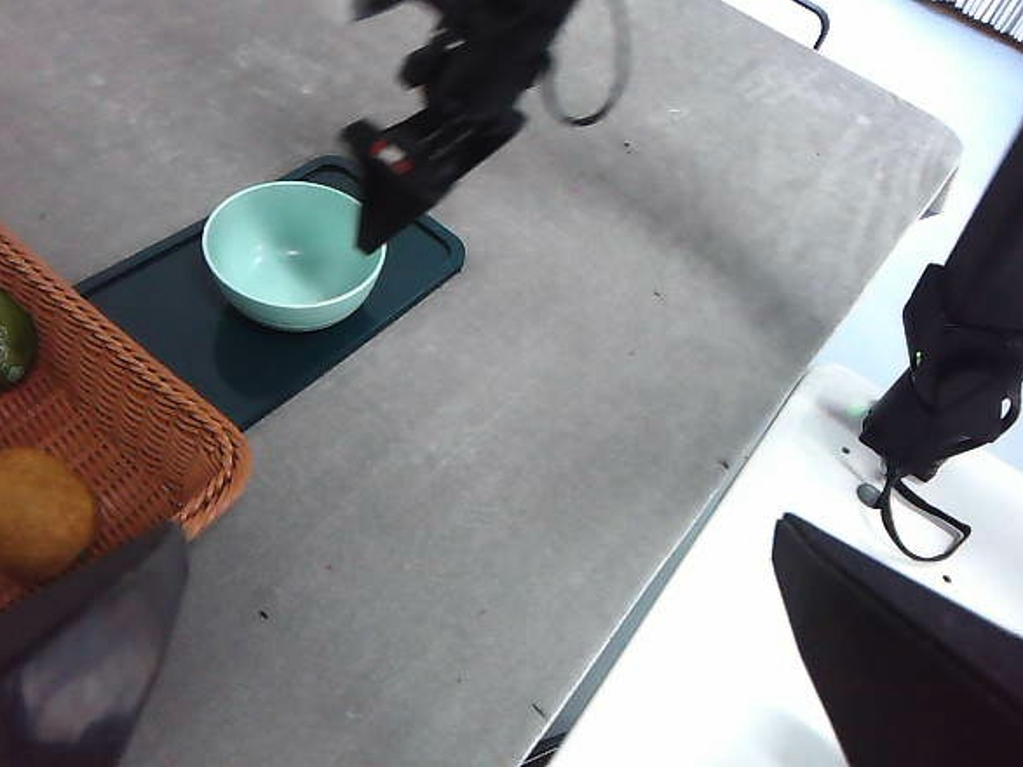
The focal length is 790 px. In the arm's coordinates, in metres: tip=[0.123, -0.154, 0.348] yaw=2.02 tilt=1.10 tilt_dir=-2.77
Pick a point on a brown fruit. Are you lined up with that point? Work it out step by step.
Brown fruit: pixel (23, 506)
Going straight down, the gripper lands: below the picture
Error right in the picture ~ -0.196 m
Error up in the picture ~ 0.148 m
Picture right, in the arm's axes = (cos(yaw), sin(yaw)) = (cos(2.02), sin(2.02)) = (-0.434, 0.901)
Picture up, in the arm's axes = (-sin(yaw), cos(yaw)) = (-0.901, -0.434)
Move = error right * picture right + error up * picture up = -0.196 * (-0.434, 0.901) + 0.148 * (-0.901, -0.434) = (-0.048, -0.241) m
Target = tip + move = (0.123, -0.154) + (-0.048, -0.241) = (0.075, -0.395) m
Distance to move = sqrt((-0.048)**2 + (-0.241)**2) = 0.246 m
Lined up (within 0.02 m)? 0.246 >= 0.02, so no
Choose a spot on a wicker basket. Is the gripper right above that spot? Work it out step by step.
Wicker basket: pixel (154, 452)
Going straight down, the gripper lands: below the picture
Error right in the picture ~ -0.153 m
Error up in the picture ~ 0.205 m
Picture right, in the arm's axes = (cos(yaw), sin(yaw)) = (cos(2.02), sin(2.02)) = (-0.434, 0.901)
Picture up, in the arm's axes = (-sin(yaw), cos(yaw)) = (-0.901, -0.434)
Move = error right * picture right + error up * picture up = -0.153 * (-0.434, 0.901) + 0.205 * (-0.901, -0.434) = (-0.118, -0.227) m
Target = tip + move = (0.123, -0.154) + (-0.118, -0.227) = (0.005, -0.381) m
Distance to move = sqrt((-0.118)**2 + (-0.227)**2) = 0.256 m
Lined up (within 0.02 m)? 0.256 >= 0.02, so no
